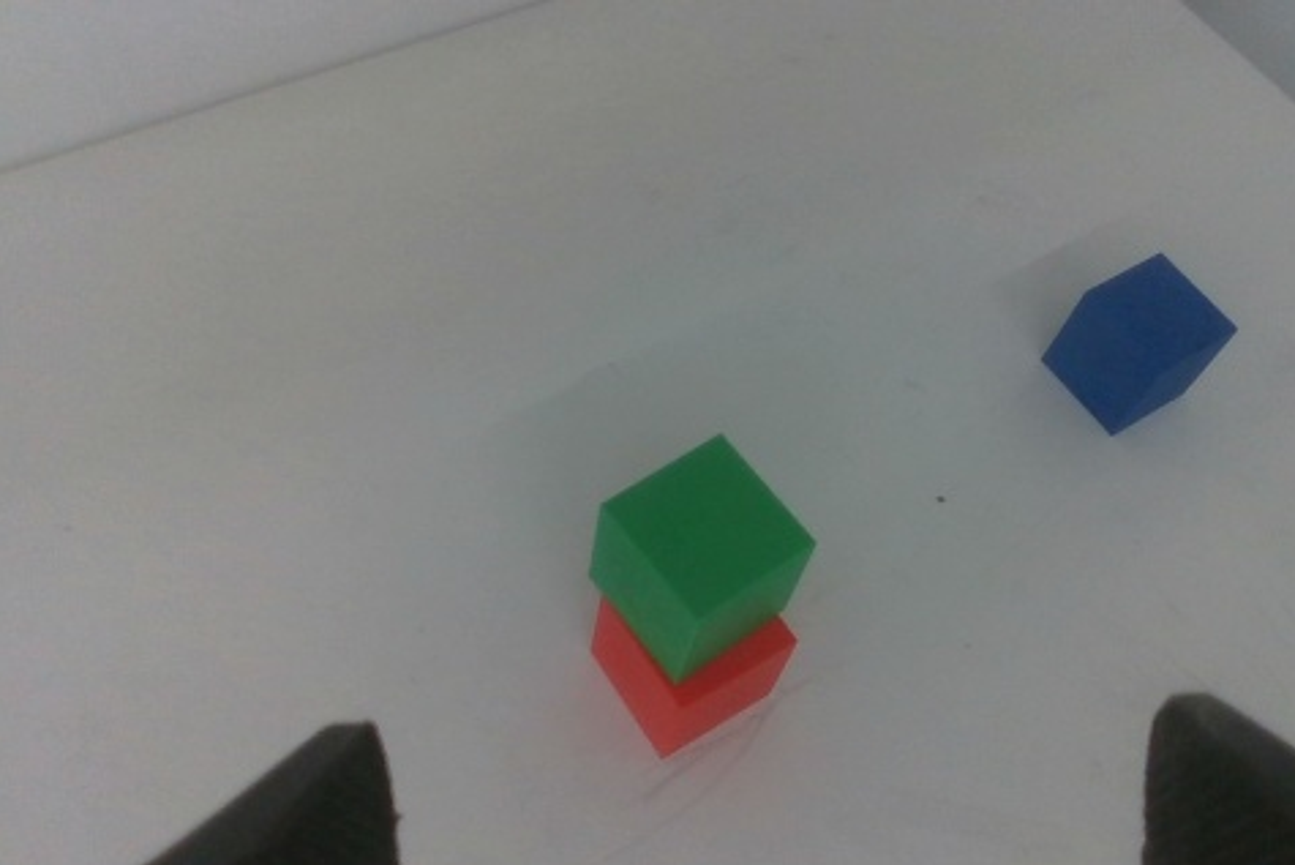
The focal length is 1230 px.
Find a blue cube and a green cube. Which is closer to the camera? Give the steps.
Blue cube: at (1149, 331), depth ≈ 53.9 cm
Green cube: at (704, 544), depth ≈ 38.1 cm
Depths: 38.1 < 53.9
Answer: green cube
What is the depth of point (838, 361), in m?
0.576
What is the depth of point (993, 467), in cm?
55.4
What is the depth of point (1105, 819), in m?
0.472
